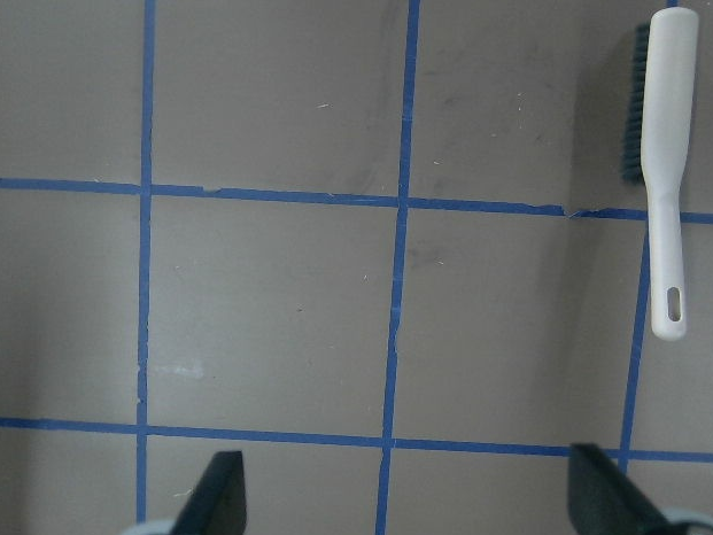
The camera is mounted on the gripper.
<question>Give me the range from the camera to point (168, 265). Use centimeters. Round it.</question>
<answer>around 52 centimeters</answer>
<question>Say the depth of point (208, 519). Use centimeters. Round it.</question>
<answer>around 11 centimeters</answer>
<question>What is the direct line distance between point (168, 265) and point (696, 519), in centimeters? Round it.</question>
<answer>around 59 centimeters</answer>
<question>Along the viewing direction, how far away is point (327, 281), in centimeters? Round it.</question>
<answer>around 52 centimeters</answer>
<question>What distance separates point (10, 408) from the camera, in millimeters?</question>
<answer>around 534 millimeters</answer>
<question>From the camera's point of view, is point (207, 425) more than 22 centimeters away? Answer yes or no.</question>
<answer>yes</answer>
